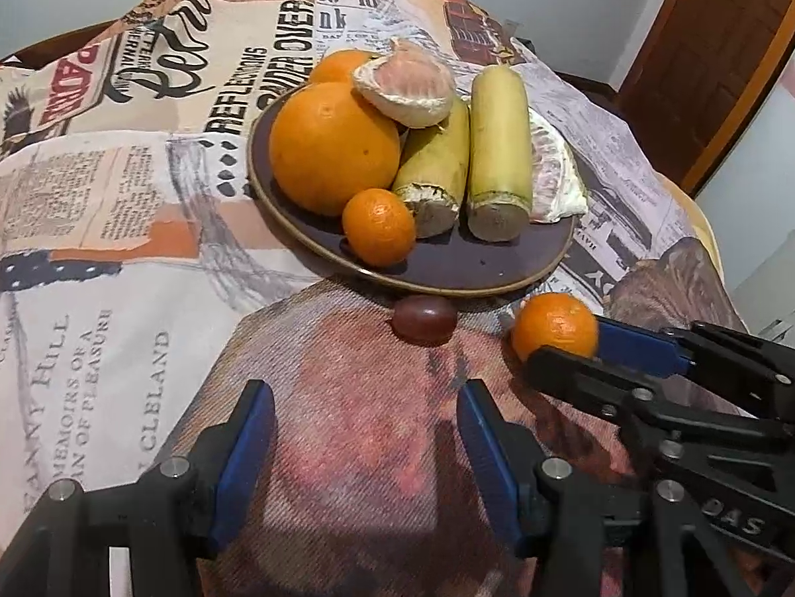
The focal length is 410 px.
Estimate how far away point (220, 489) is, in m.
0.07
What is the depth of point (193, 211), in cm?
18.5
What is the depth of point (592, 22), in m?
1.52
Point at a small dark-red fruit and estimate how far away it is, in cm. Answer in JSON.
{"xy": [423, 317], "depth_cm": 16.2}
